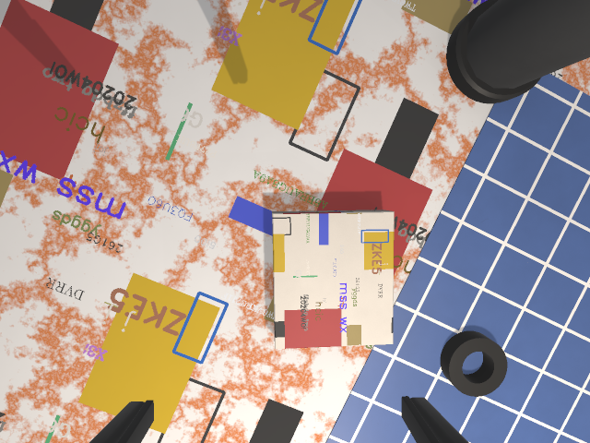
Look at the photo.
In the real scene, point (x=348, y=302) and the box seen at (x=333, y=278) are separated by 26 millimetres, point to point.
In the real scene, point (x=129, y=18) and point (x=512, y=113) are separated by 367 millimetres, point to point.
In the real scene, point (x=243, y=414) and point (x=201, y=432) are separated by 45 millimetres, point to point.
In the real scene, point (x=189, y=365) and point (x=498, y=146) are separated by 367 millimetres, point to point.
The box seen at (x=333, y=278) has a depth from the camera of 334 millimetres.
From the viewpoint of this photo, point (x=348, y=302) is 337 millimetres away.
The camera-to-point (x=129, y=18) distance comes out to 338 millimetres.
